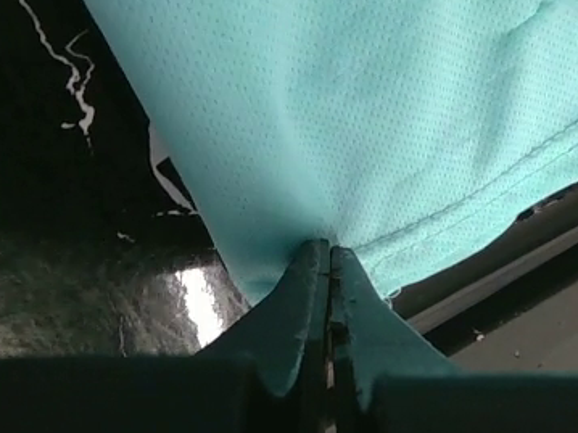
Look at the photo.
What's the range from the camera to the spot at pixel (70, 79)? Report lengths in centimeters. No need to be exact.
11
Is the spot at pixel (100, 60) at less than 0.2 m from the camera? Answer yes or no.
Yes
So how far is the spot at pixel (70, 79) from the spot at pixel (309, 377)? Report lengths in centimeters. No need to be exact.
7
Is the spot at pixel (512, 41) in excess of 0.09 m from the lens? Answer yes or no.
Yes
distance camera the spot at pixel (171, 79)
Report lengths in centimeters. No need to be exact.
11
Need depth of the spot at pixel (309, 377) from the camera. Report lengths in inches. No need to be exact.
3
